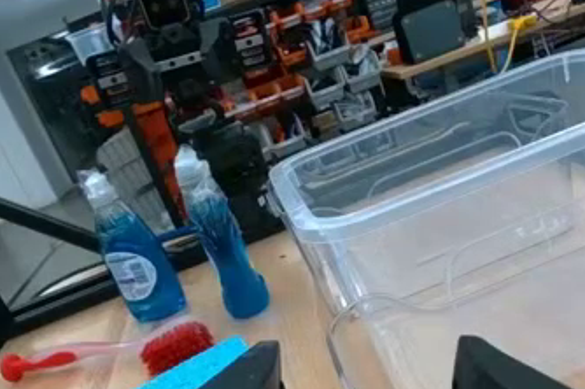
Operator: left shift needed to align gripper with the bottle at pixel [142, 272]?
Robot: yes
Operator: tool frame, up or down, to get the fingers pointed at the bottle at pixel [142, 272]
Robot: Down.
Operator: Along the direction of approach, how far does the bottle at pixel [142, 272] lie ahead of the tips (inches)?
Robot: Approx. 14.2 inches.
